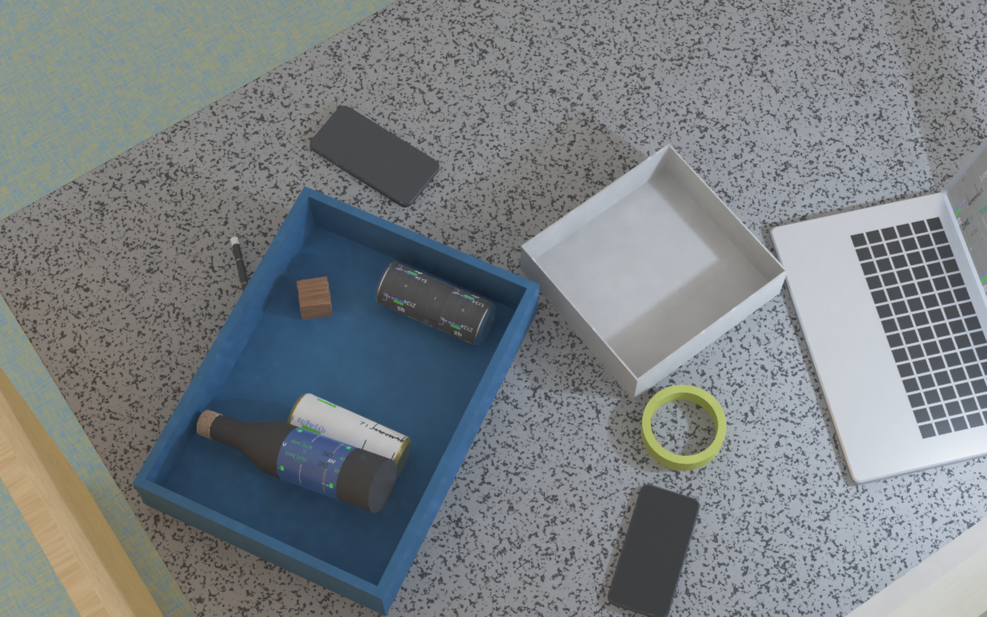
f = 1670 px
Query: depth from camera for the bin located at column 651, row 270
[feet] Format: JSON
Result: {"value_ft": 6.5}
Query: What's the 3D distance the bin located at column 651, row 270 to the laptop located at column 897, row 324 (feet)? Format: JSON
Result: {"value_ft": 1.0}
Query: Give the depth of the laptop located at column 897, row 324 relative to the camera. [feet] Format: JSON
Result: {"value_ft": 6.4}
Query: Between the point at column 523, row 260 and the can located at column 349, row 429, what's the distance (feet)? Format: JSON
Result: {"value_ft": 1.0}
